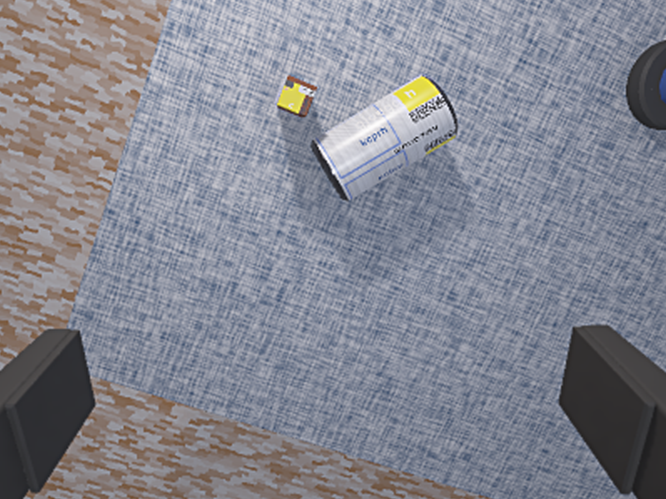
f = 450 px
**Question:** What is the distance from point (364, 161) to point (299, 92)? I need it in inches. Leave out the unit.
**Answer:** 3.2

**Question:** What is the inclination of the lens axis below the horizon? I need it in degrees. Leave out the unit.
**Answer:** 73

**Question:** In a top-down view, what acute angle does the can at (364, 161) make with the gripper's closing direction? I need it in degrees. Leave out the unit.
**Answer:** 29

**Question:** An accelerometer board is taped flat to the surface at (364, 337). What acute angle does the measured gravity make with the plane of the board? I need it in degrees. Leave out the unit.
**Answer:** 90

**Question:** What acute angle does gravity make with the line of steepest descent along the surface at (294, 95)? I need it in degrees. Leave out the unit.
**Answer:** 90

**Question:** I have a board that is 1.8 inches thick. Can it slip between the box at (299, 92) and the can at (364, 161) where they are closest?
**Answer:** No.

